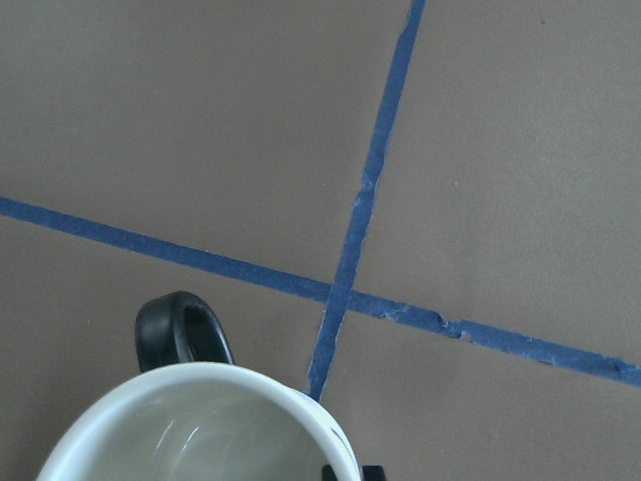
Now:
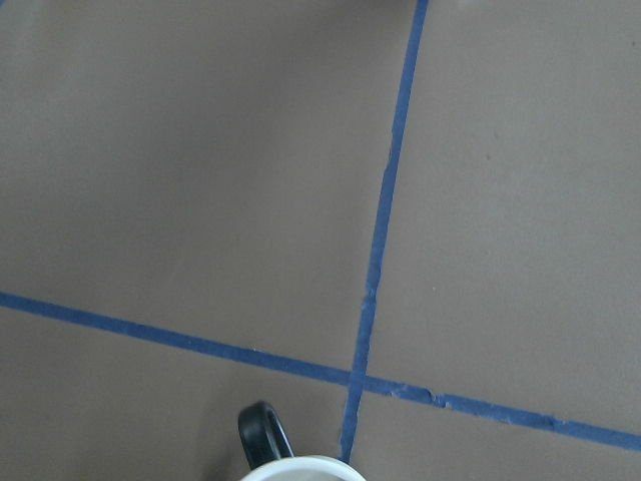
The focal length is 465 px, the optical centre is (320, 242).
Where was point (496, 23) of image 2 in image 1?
out of view
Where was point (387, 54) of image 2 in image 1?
out of view
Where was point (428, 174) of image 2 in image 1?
[458, 41]
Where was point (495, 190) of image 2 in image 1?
[549, 61]
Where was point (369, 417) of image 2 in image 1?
[351, 344]
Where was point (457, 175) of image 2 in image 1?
[497, 43]
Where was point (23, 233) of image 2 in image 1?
out of view
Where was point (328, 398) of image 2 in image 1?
[298, 316]
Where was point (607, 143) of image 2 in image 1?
out of view
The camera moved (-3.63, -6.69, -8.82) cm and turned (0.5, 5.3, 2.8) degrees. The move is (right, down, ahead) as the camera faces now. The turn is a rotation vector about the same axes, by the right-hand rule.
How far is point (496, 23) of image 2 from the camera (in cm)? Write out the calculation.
Match in image 1: out of view, so can't triangulate
Depth by eye ≈ 42.3 cm
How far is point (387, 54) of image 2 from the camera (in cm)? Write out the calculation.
Match in image 1: out of view, so can't triangulate
Depth by eye ≈ 41.6 cm
